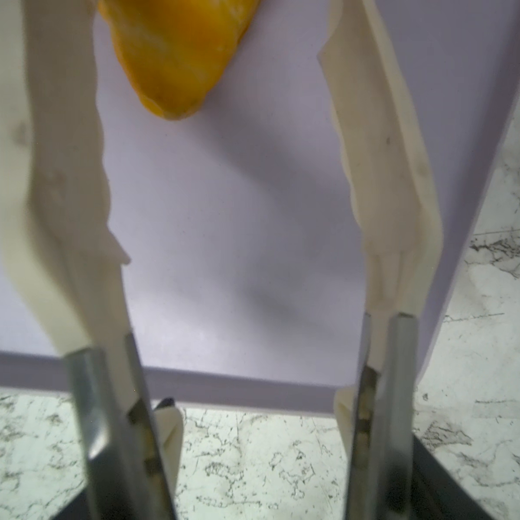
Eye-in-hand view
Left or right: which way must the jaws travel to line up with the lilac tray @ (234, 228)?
Left
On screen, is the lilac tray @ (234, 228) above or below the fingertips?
Above
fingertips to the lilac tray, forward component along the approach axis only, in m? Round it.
0.06 m
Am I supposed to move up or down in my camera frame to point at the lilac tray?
Up
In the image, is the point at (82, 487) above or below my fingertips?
Below
